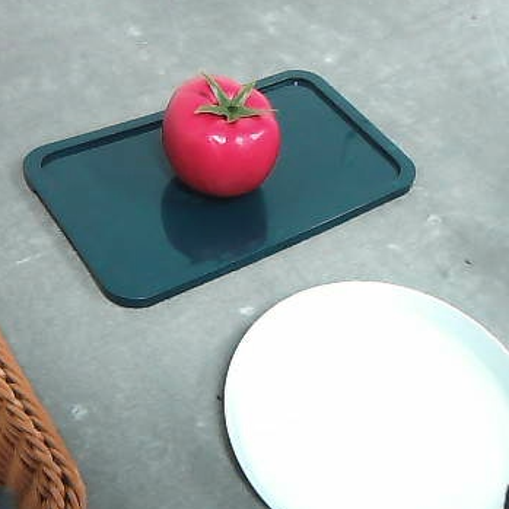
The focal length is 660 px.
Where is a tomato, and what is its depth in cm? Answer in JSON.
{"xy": [220, 134], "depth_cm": 43.6}
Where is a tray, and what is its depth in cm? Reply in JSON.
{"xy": [325, 168], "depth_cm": 51.8}
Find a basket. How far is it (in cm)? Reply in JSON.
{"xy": [6, 432], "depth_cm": 30.7}
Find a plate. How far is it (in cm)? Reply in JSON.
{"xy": [384, 416], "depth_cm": 39.2}
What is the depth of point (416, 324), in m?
0.43
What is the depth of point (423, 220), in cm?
50.1
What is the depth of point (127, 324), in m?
0.41
